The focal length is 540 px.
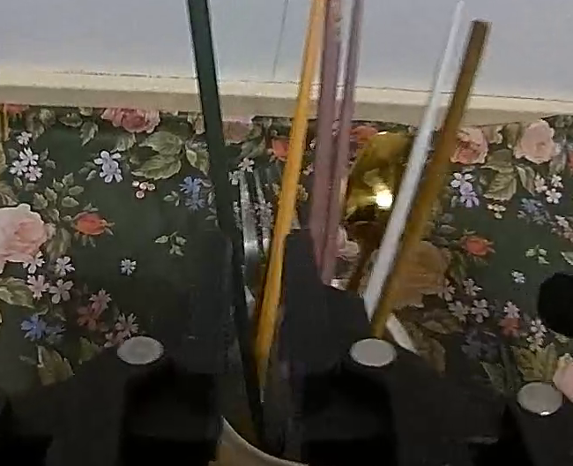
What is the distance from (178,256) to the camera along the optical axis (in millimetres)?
336

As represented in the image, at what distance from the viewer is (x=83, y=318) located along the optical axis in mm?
299

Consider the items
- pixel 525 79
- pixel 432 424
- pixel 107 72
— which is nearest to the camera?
pixel 432 424

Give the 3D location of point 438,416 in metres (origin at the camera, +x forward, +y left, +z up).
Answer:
(0.072, -0.021, -0.027)

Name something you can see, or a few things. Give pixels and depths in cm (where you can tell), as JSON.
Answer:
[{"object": "yellow stick", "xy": [294, 161]}, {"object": "gold spoon", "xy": [378, 174], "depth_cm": 22.4}, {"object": "dark green stick", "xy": [211, 108]}]

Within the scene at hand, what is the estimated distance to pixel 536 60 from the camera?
0.389 m

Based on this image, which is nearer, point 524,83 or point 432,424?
point 432,424

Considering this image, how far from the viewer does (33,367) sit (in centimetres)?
27.5

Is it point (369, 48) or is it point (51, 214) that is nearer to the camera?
point (51, 214)

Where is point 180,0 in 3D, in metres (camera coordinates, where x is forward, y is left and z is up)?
(0.320, 0.068, 0.147)

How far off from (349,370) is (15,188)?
1.072 ft

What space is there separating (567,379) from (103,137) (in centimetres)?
36.7

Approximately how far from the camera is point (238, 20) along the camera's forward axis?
13.28 inches

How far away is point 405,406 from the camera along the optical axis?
7.3 centimetres

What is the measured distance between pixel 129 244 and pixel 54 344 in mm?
83

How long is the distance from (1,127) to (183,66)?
5.73 inches

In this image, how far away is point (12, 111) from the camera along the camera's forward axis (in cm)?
35.5

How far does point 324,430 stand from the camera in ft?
0.245
